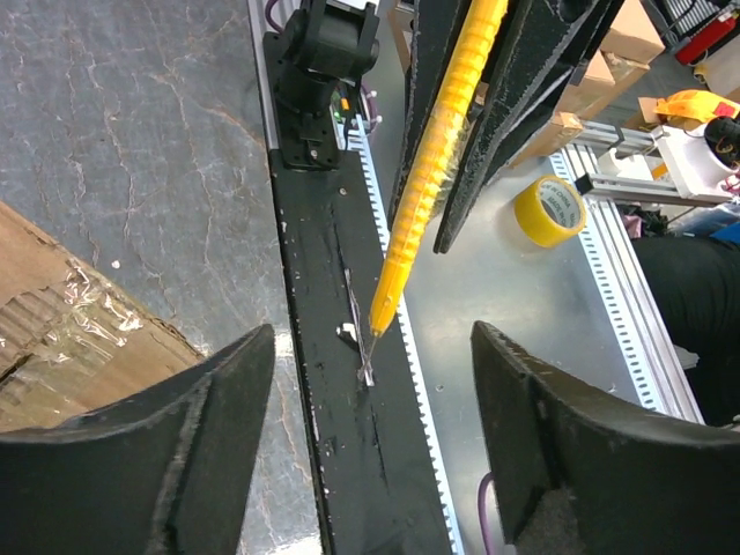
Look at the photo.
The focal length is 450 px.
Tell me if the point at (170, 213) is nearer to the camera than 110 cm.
yes

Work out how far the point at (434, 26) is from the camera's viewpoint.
approx. 13.3 cm

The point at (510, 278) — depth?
approx. 60.1 cm

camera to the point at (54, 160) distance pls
approx. 40.9 cm

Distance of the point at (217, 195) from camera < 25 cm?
no

